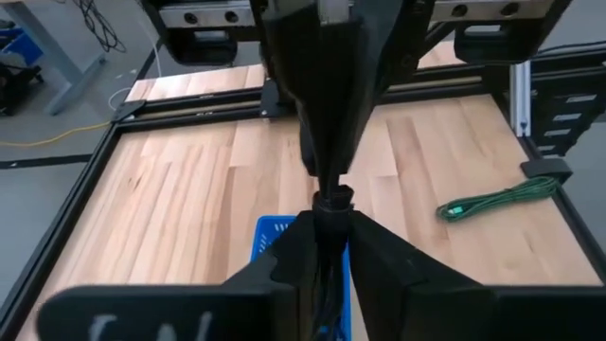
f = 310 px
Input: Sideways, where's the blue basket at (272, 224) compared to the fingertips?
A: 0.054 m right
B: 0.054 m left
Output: B
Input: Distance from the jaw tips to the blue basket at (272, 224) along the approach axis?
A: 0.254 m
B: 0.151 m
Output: A
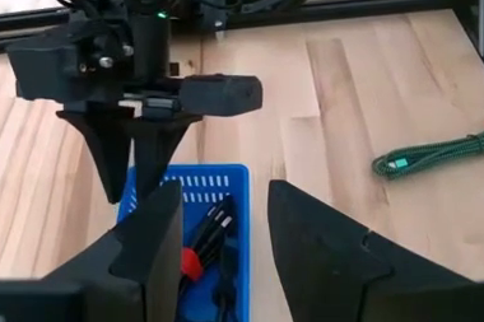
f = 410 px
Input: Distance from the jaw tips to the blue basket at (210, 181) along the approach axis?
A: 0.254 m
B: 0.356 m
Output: A
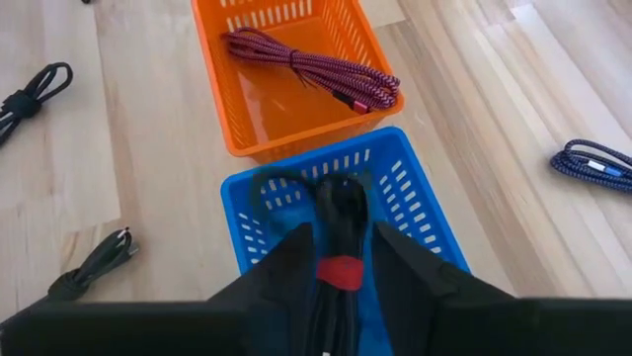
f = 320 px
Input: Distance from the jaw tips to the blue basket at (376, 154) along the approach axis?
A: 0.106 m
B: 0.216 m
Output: A
